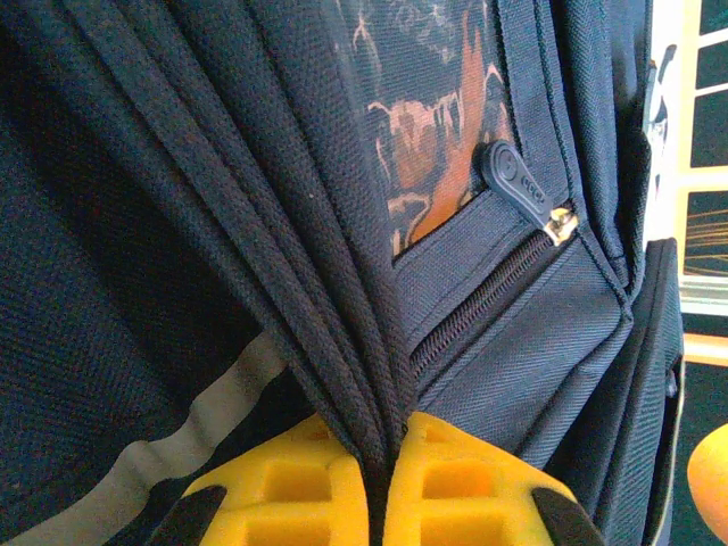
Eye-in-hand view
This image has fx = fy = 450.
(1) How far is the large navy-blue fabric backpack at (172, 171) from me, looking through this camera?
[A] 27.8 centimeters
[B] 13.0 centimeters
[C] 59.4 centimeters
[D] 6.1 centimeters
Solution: D
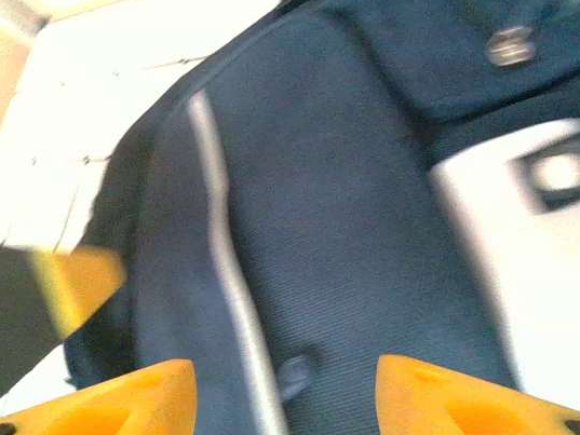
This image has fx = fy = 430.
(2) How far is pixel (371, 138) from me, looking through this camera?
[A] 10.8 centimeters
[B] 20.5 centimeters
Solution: B
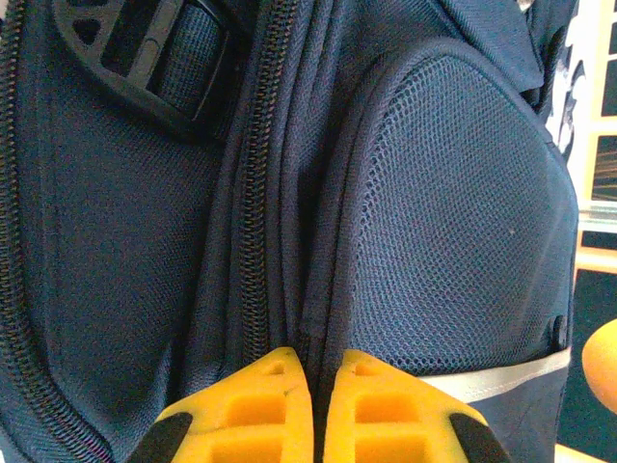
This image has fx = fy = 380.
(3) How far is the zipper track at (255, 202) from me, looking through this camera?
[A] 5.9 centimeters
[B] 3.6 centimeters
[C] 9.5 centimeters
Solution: C
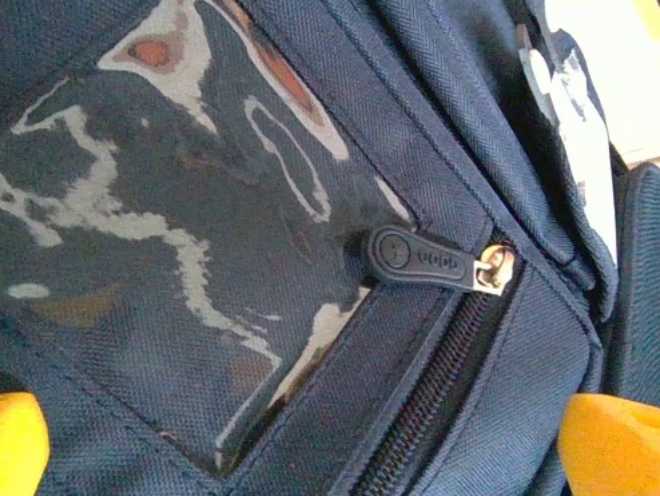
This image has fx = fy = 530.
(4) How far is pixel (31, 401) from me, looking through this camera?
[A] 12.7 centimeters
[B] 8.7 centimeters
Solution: B
